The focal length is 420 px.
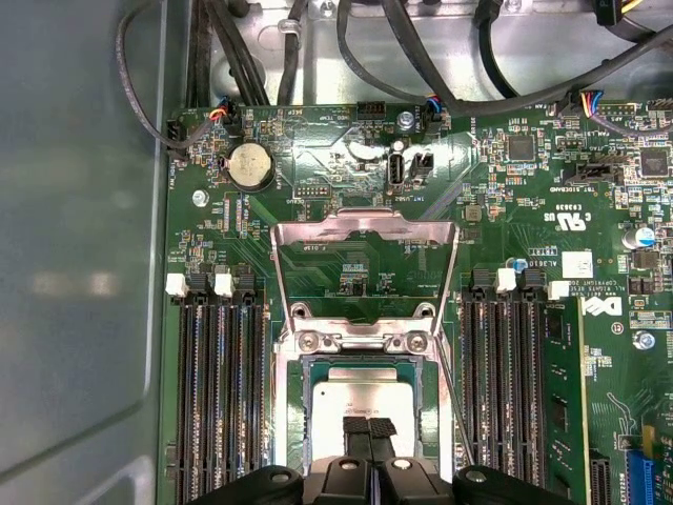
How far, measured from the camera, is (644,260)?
0.177 m

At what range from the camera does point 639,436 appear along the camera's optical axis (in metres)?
0.174

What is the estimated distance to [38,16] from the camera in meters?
0.119

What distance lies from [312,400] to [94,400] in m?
0.081

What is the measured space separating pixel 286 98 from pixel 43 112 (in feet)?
0.370

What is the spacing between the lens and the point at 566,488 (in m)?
0.155

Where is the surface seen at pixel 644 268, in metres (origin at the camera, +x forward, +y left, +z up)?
(0.178, -0.133, -0.005)

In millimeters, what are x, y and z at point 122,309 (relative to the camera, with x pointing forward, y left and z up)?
(162, 84, -20)

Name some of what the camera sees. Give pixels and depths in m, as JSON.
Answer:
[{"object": "cpu cover", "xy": [363, 221], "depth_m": 0.178}, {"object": "grey case wall", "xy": [75, 264], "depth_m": 0.135}, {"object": "small white sticker", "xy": [576, 264], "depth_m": 0.181}]

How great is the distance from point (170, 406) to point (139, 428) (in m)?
0.015

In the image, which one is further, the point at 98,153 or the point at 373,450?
the point at 98,153

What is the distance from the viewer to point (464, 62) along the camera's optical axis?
0.675 feet

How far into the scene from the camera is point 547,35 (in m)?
0.205

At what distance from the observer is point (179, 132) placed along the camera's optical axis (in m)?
0.185

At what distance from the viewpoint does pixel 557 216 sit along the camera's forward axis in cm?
18.3

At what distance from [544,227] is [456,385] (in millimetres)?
79

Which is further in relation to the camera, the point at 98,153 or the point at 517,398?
the point at 517,398

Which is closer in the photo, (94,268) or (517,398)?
(94,268)
